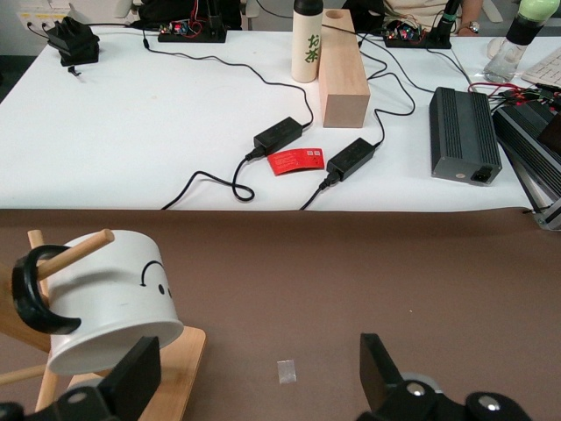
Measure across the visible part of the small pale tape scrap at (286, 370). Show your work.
True size ≈ 3.1 cm
Endpoints: (285, 360), (288, 383)
Size in the image = sqrt((288 - 285)^2 + (383 - 360)^2) = 23 px
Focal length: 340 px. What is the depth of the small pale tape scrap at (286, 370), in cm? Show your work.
Depth = focal length * true size / size in the image = 340 * 3.1 / 23 = 45.8 cm
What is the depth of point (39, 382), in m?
0.458
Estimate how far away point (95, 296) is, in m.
0.237
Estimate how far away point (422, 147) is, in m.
0.763
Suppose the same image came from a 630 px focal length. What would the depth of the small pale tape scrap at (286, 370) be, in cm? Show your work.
Depth = focal length * true size / size in the image = 630 * 3.1 / 23 = 84.9 cm
